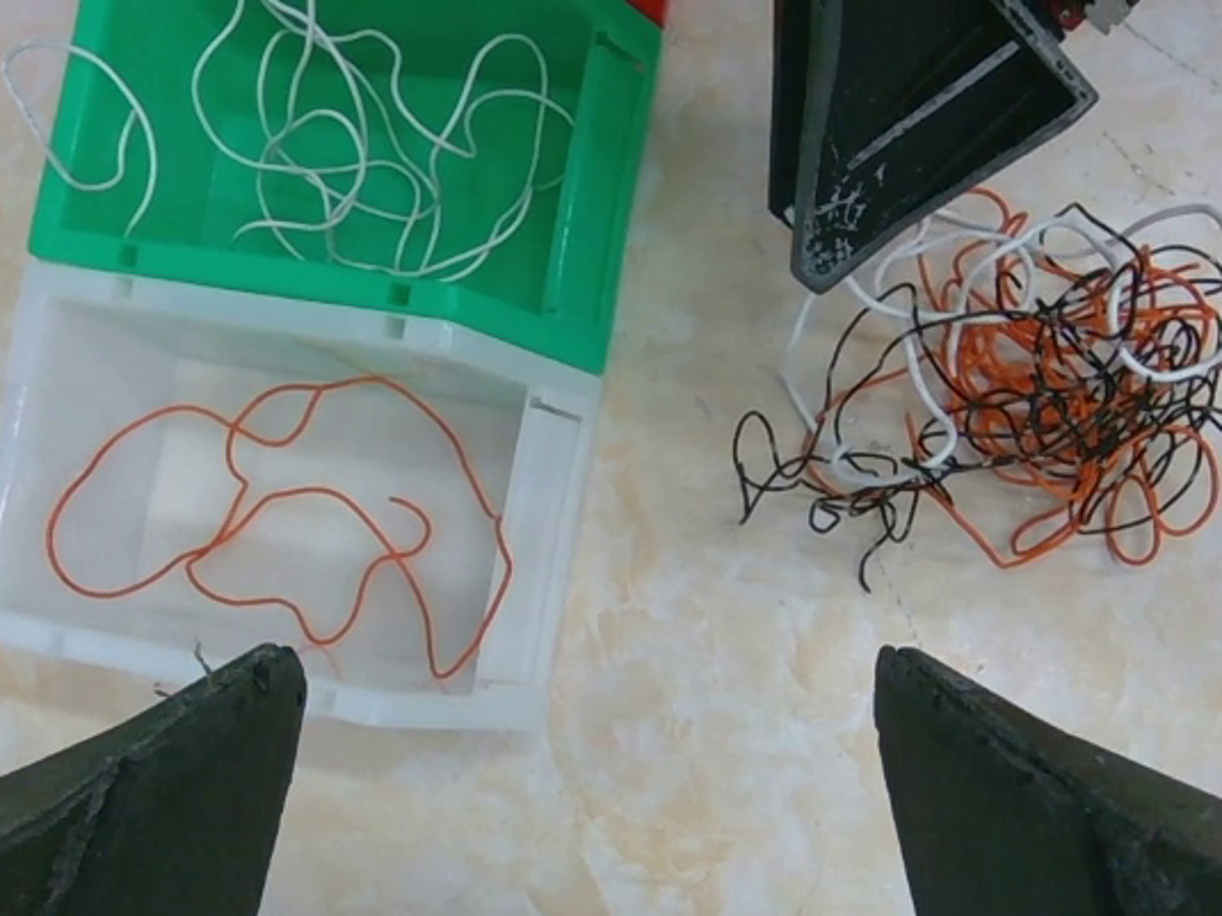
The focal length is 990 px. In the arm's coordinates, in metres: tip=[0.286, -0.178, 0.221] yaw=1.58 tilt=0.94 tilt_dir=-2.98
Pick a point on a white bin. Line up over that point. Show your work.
White bin: pixel (129, 343)
Going straight down, the gripper lands at: (704, 637)
Gap right in the picture ≈ -0.196 m
Gap up in the picture ≈ 0.102 m
Picture right, in the arm's axes = (cos(yaw), sin(yaw)) = (cos(1.58), sin(1.58)) = (-0.009, 1.000)
Picture up, in the arm's axes = (-sin(yaw), cos(yaw)) = (-1.000, -0.009)
Move = gap right × picture right + gap up × picture up = -0.196 × (-0.009, 1.000) + 0.102 × (-1.000, -0.009) = (-0.100, -0.197) m
Goal = tip + move = (0.286, -0.178) + (-0.100, -0.197) = (0.186, -0.375) m
Distance to move = √((-0.100)² + (-0.197)²) = 0.221 m
Lined up before the move (within 0.02 m)? 0.221 ≥ 0.02, so no
